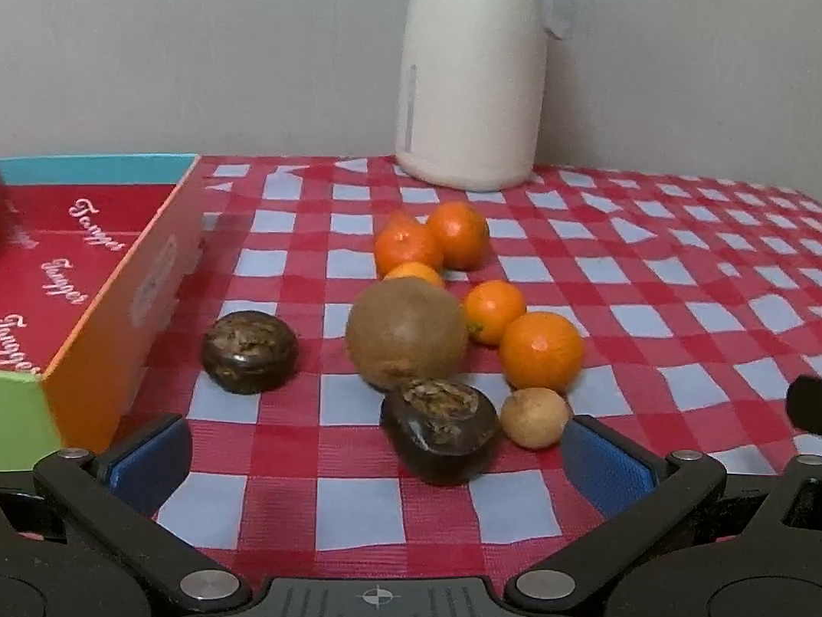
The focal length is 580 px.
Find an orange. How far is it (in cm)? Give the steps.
Pixel: (541, 345)
Endpoints: (499, 348), (583, 354)
Apparent size = sqrt((583 - 499)^2 + (354 - 348)^2) = 84 px
Physical size ≈ 3.7 cm
Distance = focal length * physical size / apparent size = 580 * 3.7 / 84 = 25.5 cm
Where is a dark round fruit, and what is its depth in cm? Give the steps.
Pixel: (248, 352)
Endpoints: (201, 352), (297, 352)
Apparent size = 297 - 201 = 96 px
Physical size ≈ 4.2 cm
Distance = focal length * physical size / apparent size = 580 * 4.2 / 96 = 25.4 cm
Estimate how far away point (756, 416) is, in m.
0.229
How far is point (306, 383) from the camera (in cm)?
24.9
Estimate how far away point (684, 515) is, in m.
0.073
